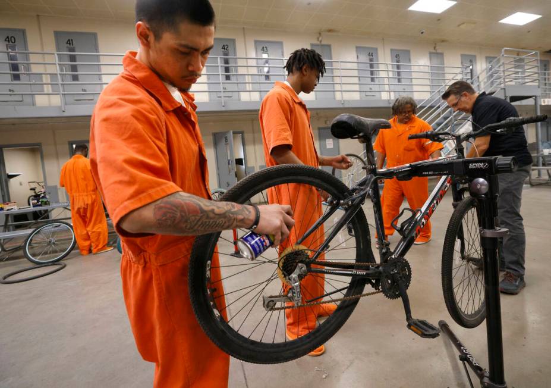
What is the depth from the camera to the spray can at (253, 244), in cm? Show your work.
Opposite edges: (242, 256), (269, 235)
Actual size across the line of sight ≈ 8.2 cm
Size in pixels = √((269 − 242)² + (256 − 235)²) = 34 px
Focal length ≈ 280 px
Depth = focal length × actual size ÷ size in pixels = 280 × 8.2 ÷ 34 = 67.5 cm
